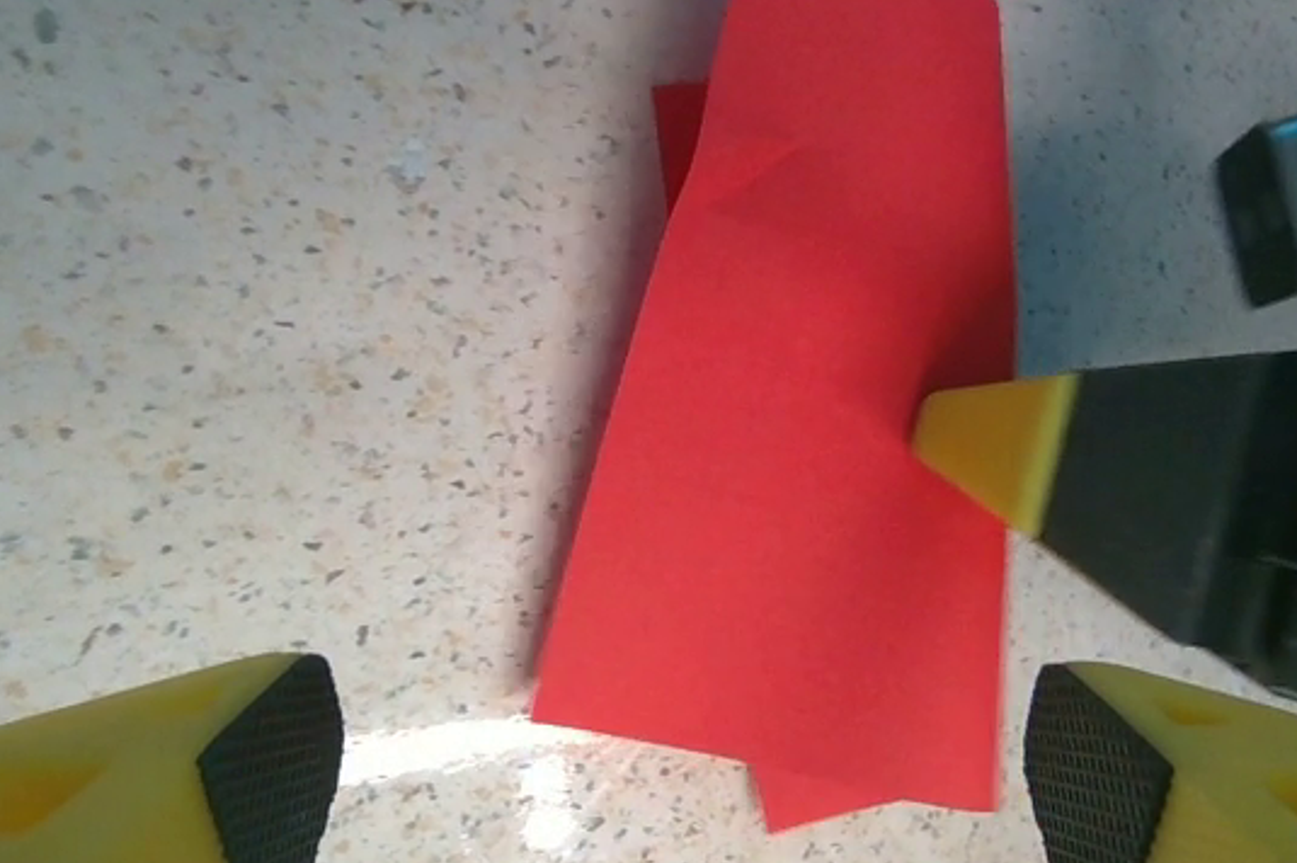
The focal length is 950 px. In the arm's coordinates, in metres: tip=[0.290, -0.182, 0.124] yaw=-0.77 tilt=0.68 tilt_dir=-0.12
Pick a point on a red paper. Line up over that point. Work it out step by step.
Red paper: at (779, 604)
Spot straight below the gripper: (375, 485)
Offset right in the image ≈ 0.091 m
Offset up in the image ≈ -0.037 m
Image right, in the arm's axes = (cos(yaw), sin(yaw)) = (cos(-0.77), sin(-0.77)) = (0.718, -0.696)
Image up, in the arm's axes = (-sin(yaw), cos(yaw)) = (0.696, 0.718)
Move = offset right × image right + offset up × image up = 0.091 × (0.718, -0.696) + (-0.037) × (0.696, 0.718) = (0.040, -0.090) m
New position = tip + move = (0.290, -0.182) + (0.040, -0.090) = (0.330, -0.272) m
Length of the move = √(0.040² + (-0.090)²) = 0.098 m
Lined up already (within 0.02 m)? 0.098 ≥ 0.02, so no
